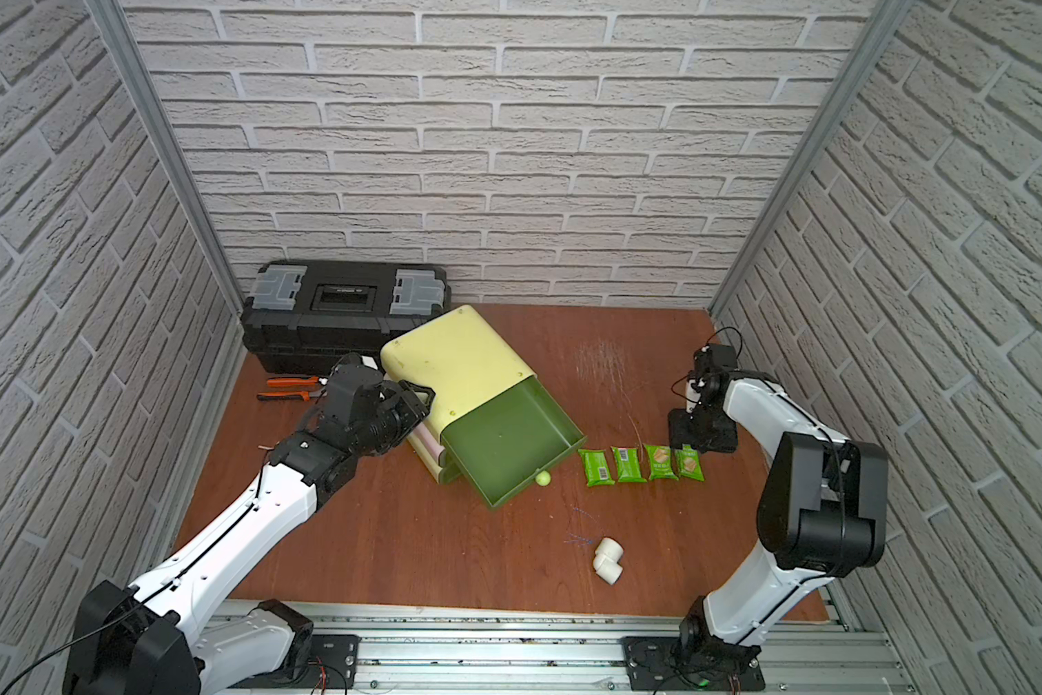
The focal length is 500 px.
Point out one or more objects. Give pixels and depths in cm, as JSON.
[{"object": "white plastic pipe elbow", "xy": [608, 554], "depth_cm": 83.6}, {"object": "black plastic toolbox", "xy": [297, 317], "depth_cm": 97.2}]
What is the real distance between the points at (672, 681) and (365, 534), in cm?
52.8
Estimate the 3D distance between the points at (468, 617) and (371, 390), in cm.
46.4
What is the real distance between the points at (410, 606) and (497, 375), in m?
0.40
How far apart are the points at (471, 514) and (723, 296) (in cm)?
81.5
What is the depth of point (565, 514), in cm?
91.3
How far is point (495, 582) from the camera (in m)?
0.84
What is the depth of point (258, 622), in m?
0.62
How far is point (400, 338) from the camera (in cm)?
86.8
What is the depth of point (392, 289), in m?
1.01
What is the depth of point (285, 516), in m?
0.52
